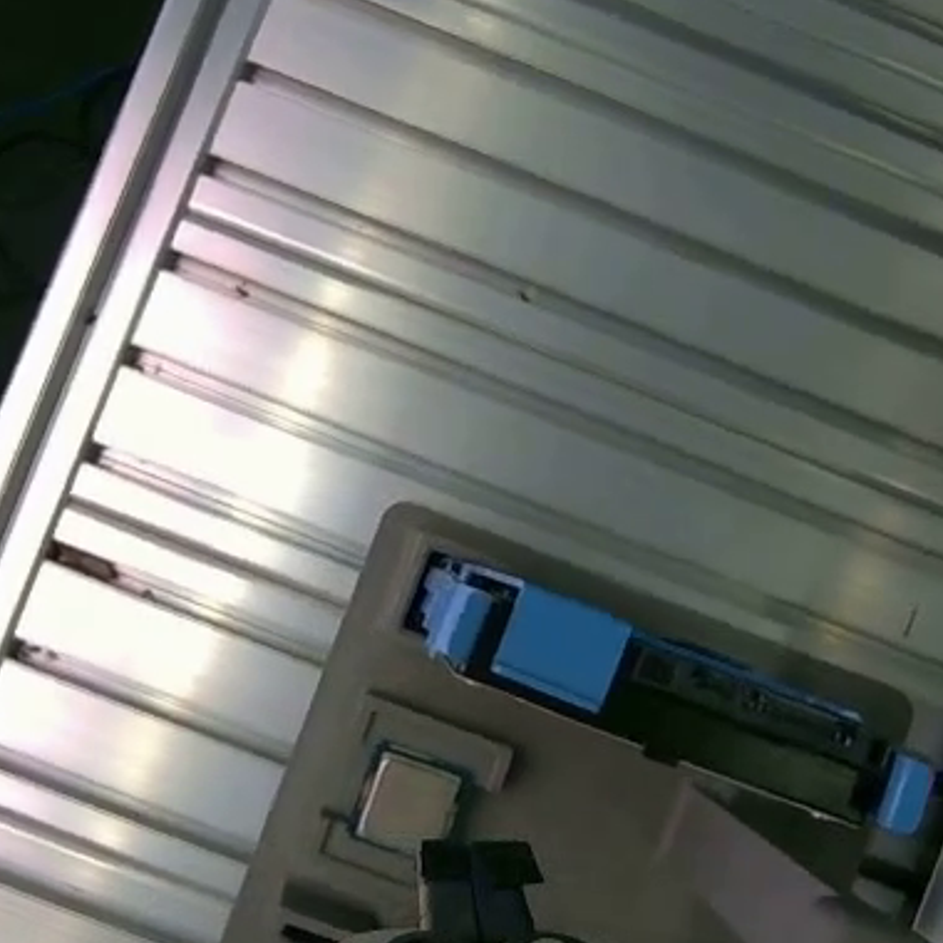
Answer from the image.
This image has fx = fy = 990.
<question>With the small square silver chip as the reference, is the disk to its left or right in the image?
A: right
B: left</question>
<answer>A</answer>
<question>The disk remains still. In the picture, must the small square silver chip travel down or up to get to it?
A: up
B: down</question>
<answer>A</answer>
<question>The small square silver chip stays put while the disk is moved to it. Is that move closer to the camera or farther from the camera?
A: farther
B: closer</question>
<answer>A</answer>
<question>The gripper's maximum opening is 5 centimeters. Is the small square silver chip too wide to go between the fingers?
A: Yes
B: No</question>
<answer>B</answer>
